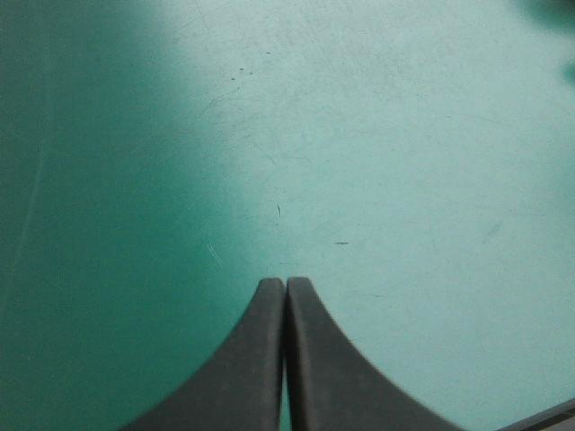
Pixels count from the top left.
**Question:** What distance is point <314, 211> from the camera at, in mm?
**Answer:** 311

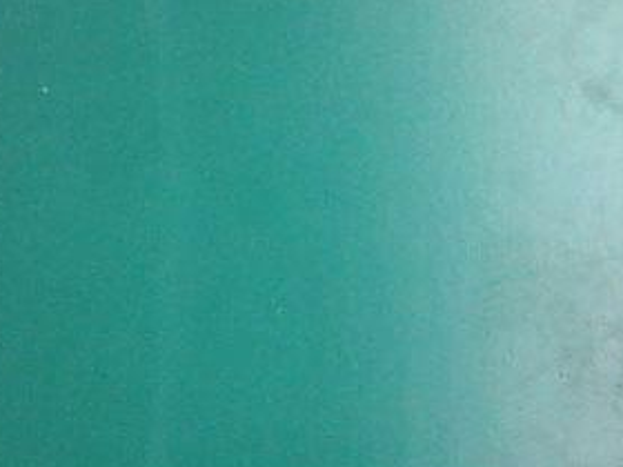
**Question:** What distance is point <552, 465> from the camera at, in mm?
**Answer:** 268

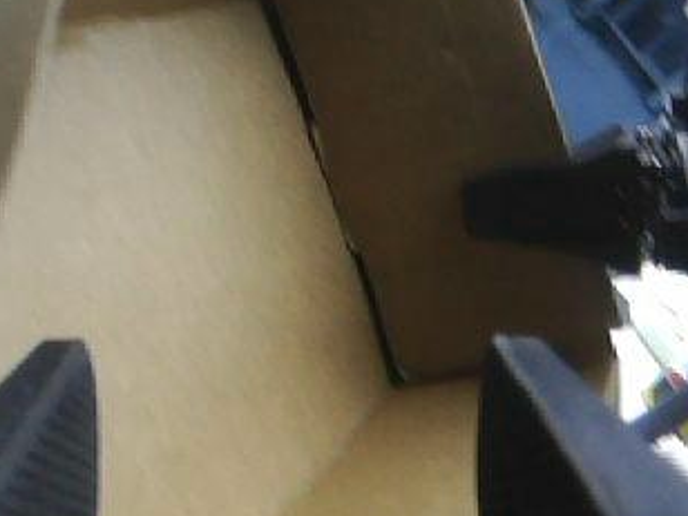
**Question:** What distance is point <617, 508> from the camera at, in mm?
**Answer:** 87

